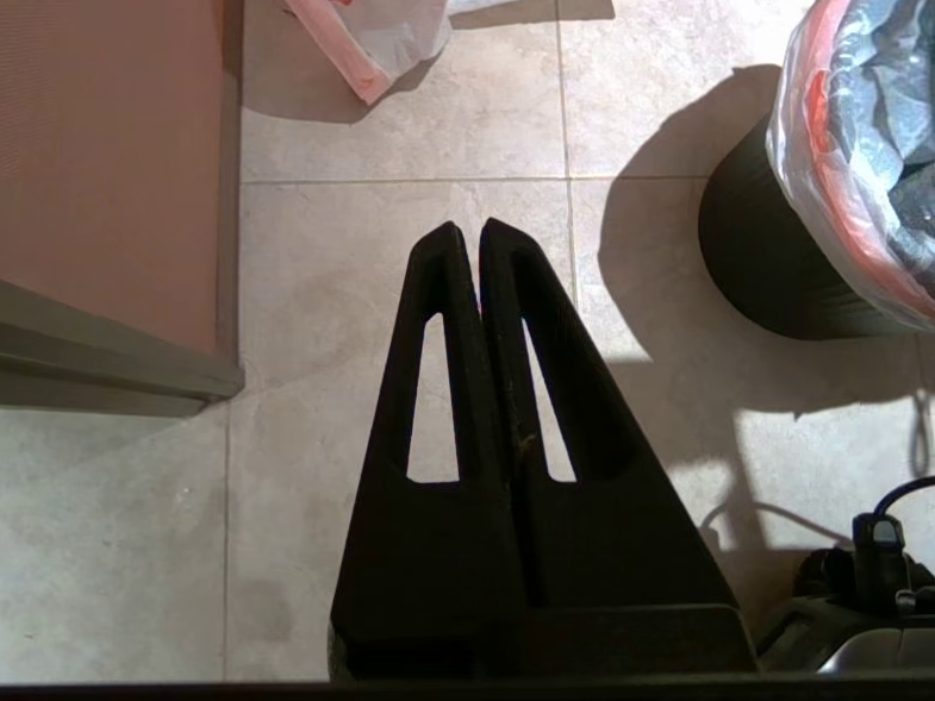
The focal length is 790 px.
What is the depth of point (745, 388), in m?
0.693
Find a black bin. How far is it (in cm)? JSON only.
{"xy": [760, 249], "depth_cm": 59.2}
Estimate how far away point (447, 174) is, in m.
0.745
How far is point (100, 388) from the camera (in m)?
0.423
